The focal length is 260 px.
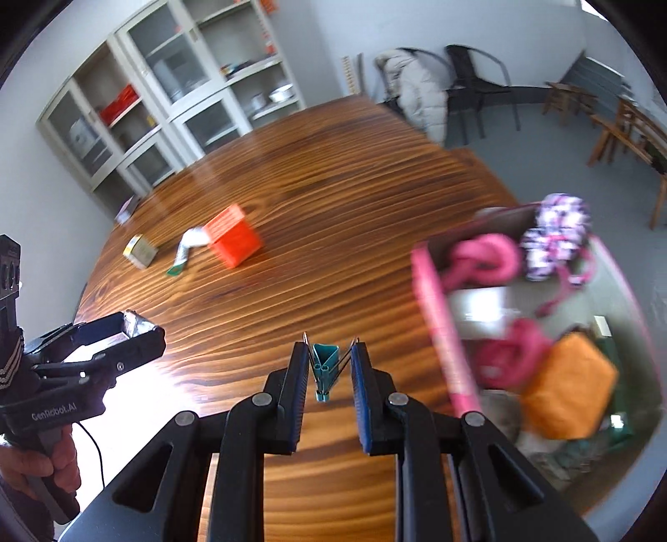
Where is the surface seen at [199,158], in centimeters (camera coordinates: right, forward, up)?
(-83.6, 138.0, 82.8)

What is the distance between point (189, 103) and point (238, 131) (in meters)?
0.397

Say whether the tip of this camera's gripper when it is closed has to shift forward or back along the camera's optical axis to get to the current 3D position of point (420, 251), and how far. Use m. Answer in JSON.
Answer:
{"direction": "forward", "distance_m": 0.052}

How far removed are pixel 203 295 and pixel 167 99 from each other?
60.47 inches

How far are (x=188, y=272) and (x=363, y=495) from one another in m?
0.365

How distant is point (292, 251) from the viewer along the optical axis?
11.88 inches

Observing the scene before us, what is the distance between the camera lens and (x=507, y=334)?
0.151 meters

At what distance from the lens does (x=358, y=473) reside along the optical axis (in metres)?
0.157

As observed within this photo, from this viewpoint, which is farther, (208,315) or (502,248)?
(208,315)

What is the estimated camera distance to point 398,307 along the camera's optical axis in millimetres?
224

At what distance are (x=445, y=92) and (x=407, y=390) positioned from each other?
5.986 feet

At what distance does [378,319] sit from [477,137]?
1.980 meters

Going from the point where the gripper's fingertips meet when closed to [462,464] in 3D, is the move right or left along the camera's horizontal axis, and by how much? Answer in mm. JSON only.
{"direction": "right", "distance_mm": 42}

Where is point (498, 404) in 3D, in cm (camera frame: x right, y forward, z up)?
(11.9, 13.6, -8.3)

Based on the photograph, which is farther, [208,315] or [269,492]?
[208,315]

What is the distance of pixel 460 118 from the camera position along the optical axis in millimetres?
1572

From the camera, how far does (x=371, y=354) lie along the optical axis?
0.209 metres

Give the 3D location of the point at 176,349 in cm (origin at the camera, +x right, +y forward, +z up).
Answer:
(-19.1, 27.8, -8.2)

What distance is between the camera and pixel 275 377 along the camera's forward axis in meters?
0.101

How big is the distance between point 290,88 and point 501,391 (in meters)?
1.773

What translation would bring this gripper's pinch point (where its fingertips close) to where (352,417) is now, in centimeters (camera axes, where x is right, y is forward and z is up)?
(1.9, 5.5, -6.8)

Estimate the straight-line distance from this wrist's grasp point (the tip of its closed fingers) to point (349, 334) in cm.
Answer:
9.8

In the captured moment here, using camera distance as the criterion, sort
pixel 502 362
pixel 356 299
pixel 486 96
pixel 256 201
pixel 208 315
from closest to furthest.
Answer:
pixel 502 362, pixel 356 299, pixel 208 315, pixel 256 201, pixel 486 96

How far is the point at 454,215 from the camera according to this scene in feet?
0.853

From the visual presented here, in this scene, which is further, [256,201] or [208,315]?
[256,201]

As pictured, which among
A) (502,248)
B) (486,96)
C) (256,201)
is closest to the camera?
(502,248)

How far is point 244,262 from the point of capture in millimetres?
319
